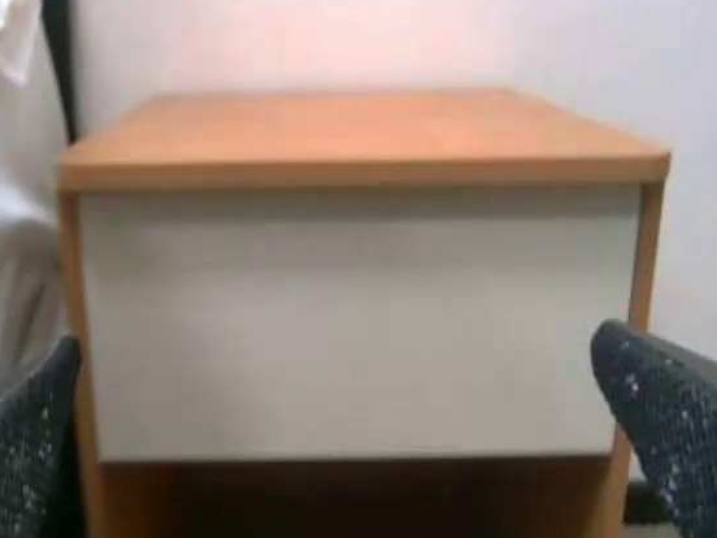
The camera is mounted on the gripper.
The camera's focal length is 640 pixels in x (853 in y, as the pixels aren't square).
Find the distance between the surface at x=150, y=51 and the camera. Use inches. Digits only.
26.5

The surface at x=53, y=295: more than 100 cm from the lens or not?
No

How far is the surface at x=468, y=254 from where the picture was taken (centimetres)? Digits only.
42.1

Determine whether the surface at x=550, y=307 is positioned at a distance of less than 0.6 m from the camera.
Yes

